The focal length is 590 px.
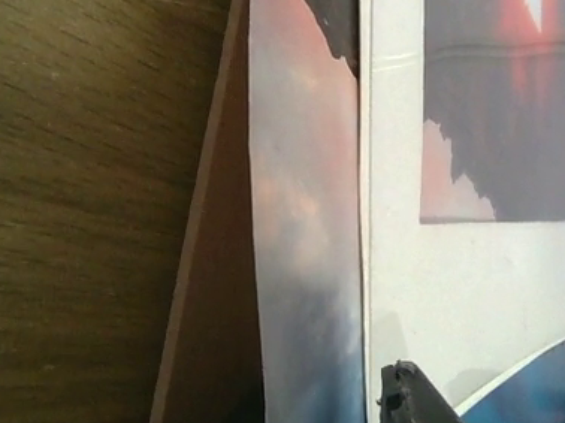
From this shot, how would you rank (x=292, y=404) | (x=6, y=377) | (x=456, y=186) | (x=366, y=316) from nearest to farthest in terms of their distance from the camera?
(x=6, y=377) → (x=292, y=404) → (x=366, y=316) → (x=456, y=186)

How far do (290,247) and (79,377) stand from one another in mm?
39

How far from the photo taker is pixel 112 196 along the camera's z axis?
0.083 meters

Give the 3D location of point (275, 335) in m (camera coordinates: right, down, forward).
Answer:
(-0.001, 0.020, 0.098)

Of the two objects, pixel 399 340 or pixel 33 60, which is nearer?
pixel 33 60

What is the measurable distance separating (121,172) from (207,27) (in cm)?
2.8

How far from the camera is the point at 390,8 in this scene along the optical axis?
0.422 ft

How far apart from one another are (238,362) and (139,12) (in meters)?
0.057

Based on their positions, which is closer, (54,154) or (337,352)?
(54,154)

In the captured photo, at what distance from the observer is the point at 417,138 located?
0.457 ft

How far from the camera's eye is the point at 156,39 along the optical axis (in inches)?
3.44

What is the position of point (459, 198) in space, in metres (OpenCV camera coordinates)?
(0.049, -0.004, 0.159)

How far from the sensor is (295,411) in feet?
0.331

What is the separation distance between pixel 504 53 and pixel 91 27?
0.480 ft

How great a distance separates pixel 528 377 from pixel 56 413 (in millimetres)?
182

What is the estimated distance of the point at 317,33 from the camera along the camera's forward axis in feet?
0.358

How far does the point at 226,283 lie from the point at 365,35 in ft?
0.198

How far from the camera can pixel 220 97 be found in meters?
0.095

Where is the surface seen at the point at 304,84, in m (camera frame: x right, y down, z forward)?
(0.004, -0.023, 0.107)

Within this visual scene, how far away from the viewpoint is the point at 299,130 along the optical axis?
0.346 feet

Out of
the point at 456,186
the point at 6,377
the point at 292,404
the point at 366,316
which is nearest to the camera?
the point at 6,377

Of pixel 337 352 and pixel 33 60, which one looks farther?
pixel 337 352

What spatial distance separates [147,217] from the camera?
0.087 meters
